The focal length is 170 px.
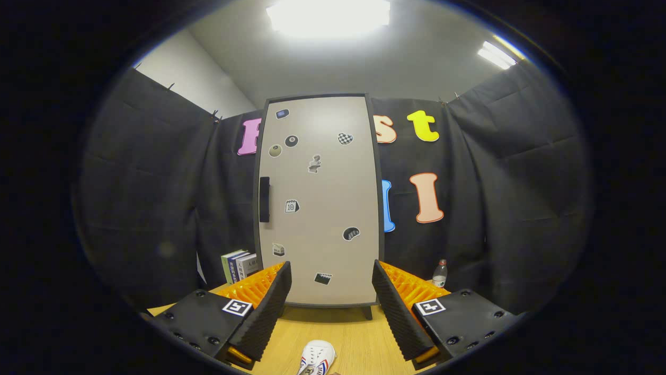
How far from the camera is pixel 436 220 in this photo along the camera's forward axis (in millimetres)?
836

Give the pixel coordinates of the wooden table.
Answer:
[357, 337]

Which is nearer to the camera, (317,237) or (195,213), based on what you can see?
(317,237)

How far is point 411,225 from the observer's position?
851 millimetres

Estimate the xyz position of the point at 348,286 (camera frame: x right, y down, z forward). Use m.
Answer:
(0.045, 0.340, 0.441)

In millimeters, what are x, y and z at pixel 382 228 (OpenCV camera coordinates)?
(140, 131, 462)

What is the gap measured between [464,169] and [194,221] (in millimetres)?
1759

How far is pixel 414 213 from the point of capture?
33.96 inches

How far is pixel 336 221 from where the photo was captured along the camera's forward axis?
0.474 metres

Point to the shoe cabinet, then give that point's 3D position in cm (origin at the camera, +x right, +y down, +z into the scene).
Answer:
[319,199], at (-3.9, 3.9, 48.6)

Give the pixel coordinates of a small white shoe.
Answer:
[316, 361]

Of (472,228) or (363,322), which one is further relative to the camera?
(472,228)

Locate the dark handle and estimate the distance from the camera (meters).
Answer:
(264, 199), 0.463 meters

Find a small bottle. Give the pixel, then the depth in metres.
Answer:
(440, 273), 0.569 metres

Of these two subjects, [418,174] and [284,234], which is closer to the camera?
[284,234]

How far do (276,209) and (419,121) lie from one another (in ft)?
3.370

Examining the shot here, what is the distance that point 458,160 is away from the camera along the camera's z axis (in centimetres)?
83.9

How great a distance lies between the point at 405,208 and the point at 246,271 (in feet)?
2.749

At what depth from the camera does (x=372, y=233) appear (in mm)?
461

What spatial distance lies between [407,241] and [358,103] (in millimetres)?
798

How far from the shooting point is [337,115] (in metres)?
0.525

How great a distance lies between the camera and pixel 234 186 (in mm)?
950
